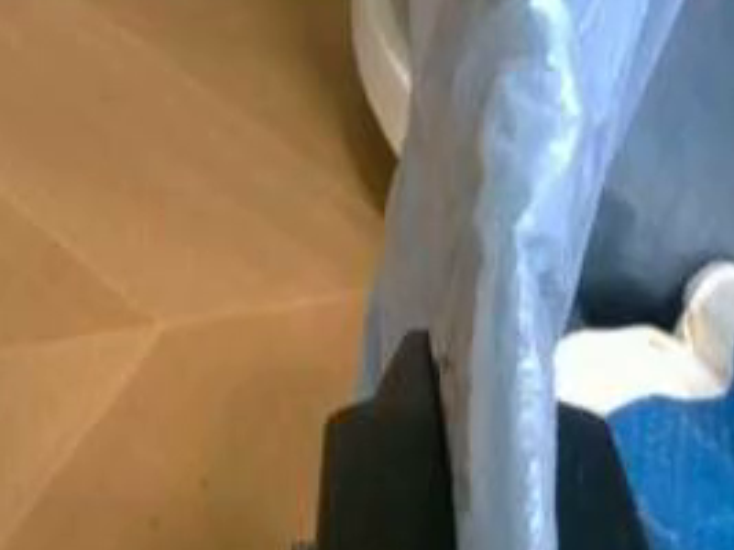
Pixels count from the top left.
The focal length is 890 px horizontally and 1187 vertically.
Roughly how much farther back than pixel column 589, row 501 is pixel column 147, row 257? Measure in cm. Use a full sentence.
Pixel column 147, row 257 is more remote from the camera than pixel column 589, row 501 by 48.6 centimeters.
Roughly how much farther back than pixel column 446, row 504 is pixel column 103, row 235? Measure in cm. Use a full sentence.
Pixel column 103, row 235 is more remote from the camera than pixel column 446, row 504 by 49.3 centimeters.
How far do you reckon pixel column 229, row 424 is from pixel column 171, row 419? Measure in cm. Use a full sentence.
Measured in 3D, the distance from pixel column 229, row 424 to pixel column 171, row 419 is 3.5 centimeters.
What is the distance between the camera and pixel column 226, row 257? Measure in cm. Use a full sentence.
Seen from the camera, pixel column 226, row 257 lies at a depth of 59.5 centimeters.
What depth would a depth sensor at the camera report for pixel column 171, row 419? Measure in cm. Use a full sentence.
Seen from the camera, pixel column 171, row 419 lies at a depth of 53.4 centimeters.
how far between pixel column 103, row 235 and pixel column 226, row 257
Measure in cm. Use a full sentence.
The distance separating pixel column 103, row 235 and pixel column 226, row 257 is roughly 8.4 centimeters.
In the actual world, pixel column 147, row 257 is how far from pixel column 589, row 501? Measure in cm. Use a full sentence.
The 3D distance between pixel column 147, row 257 and pixel column 589, row 501 comes to 51.6 centimeters.
